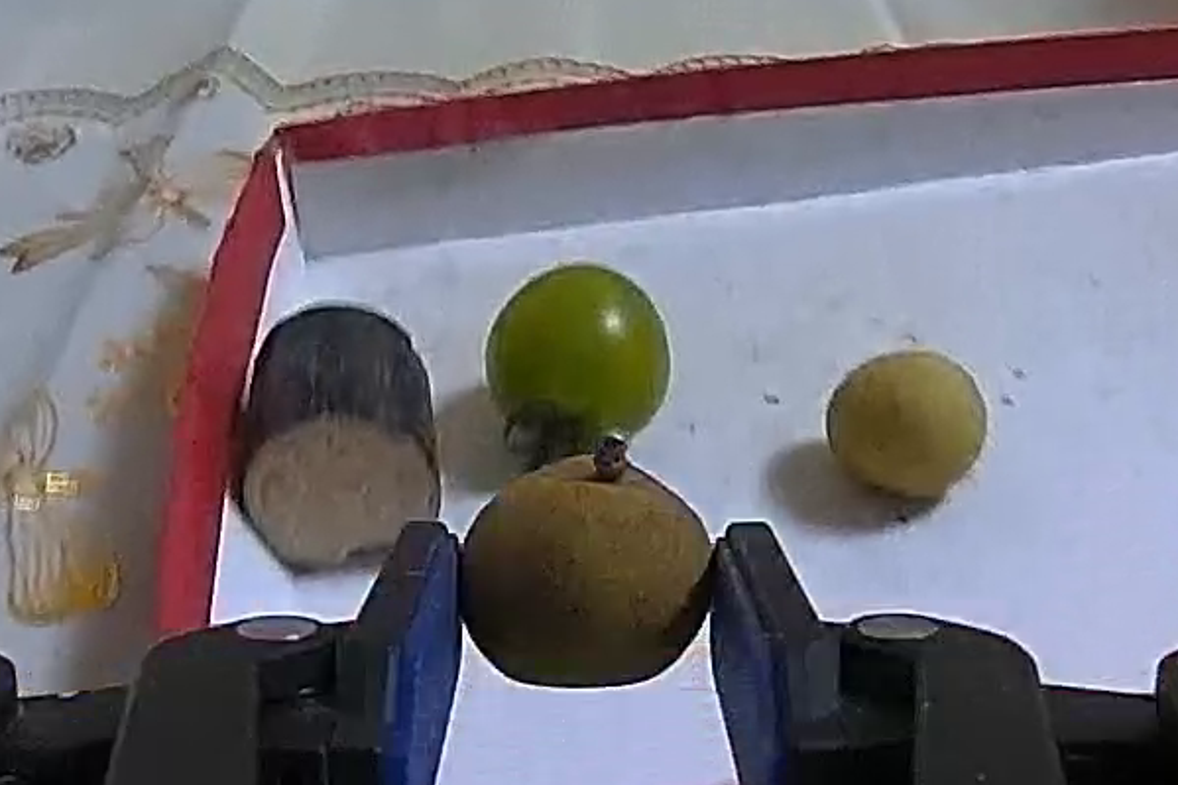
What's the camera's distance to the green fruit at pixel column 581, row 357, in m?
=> approximately 0.262 metres
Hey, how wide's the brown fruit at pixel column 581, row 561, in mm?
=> approximately 25 millimetres
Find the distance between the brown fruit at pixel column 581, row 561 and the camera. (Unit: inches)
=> approximately 5.6 inches
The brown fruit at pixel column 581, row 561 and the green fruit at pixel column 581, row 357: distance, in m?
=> approximately 0.120 metres
